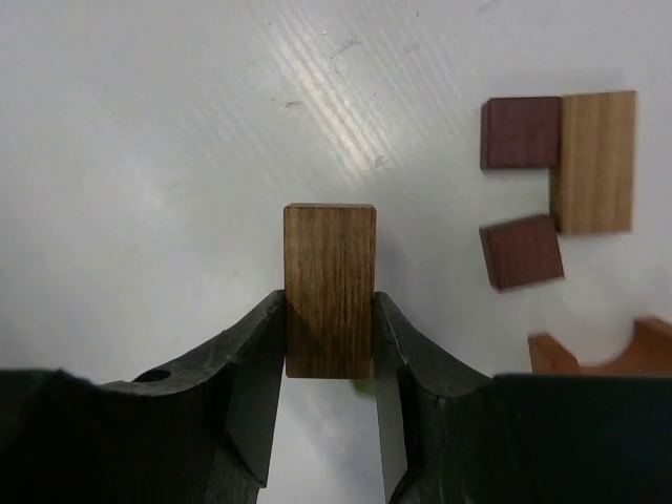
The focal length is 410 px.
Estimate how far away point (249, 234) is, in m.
0.202
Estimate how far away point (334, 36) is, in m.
0.186
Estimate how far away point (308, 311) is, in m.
0.146
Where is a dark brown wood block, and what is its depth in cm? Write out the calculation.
Location: (519, 126)
Edges: (482, 133), (559, 133)
Size in pixels = 559 - 482 = 77 px
Real size ≈ 3.1 cm
Depth = focal length × real size / size in pixels = 410 × 3.1 / 77 = 16.5 cm
